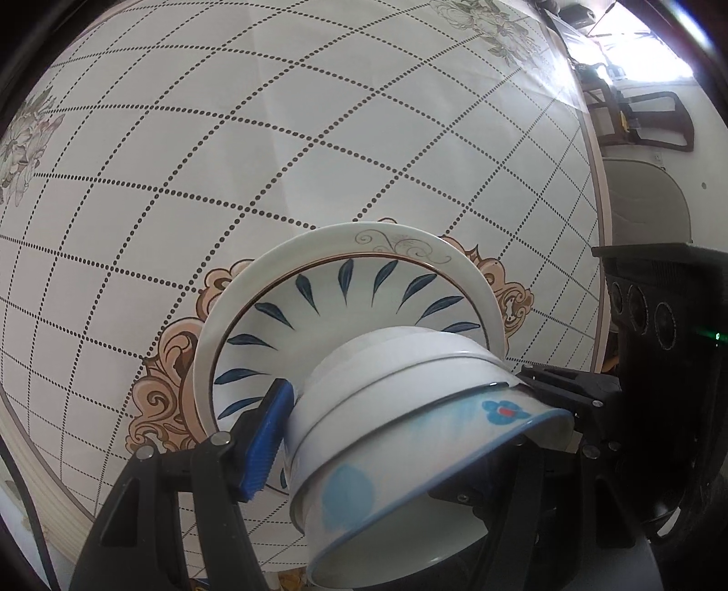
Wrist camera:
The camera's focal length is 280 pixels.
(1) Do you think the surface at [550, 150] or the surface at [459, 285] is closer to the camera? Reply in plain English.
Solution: The surface at [459, 285] is nearer.
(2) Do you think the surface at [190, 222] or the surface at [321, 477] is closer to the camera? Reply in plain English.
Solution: The surface at [321, 477] is nearer.
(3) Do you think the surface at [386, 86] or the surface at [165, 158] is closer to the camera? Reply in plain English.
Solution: The surface at [165, 158] is nearer.
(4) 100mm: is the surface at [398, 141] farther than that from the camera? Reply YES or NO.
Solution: YES
